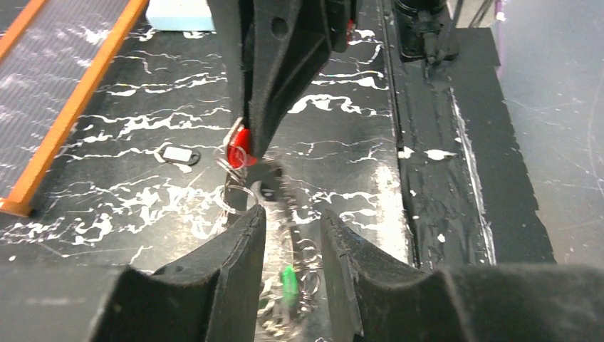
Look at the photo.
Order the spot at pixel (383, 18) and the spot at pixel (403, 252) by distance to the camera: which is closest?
the spot at pixel (403, 252)

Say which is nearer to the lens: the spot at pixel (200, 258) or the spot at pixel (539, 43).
the spot at pixel (200, 258)

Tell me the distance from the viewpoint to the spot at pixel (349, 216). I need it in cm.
~30.9 cm

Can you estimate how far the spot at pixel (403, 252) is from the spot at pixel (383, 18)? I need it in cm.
~30.9 cm

